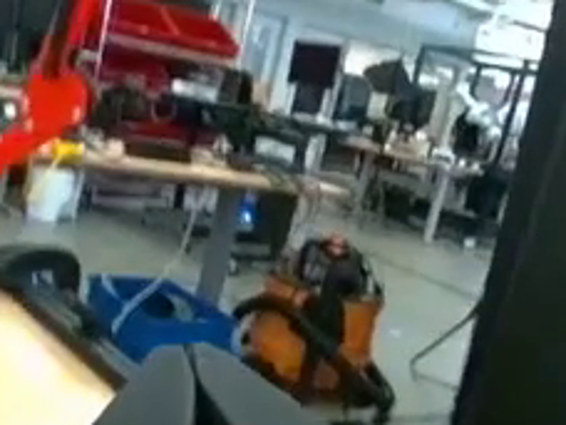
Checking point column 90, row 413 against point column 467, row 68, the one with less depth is point column 90, row 413.
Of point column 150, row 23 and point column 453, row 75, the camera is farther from point column 453, row 75.
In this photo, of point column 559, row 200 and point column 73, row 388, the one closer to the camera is point column 73, row 388.
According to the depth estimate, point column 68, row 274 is 0.8 metres from the camera.
